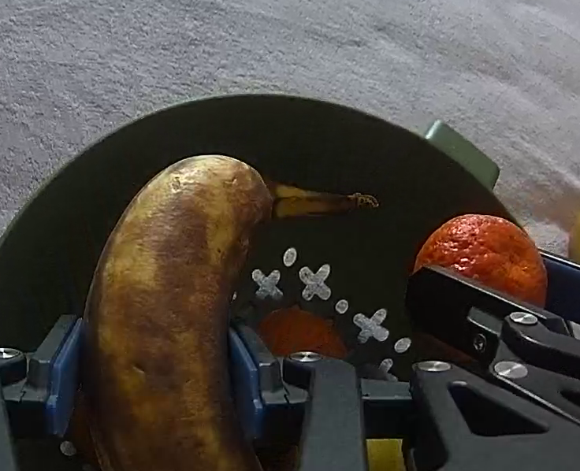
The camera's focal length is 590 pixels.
the mandarin depth: 17 cm
dark green bowl pixel: (197, 139)
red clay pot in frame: N
point (422, 261) observed depth: 18 cm
nearer to lens (the brown overripe banana at (173, 328) / point (132, 6)): the brown overripe banana at (173, 328)
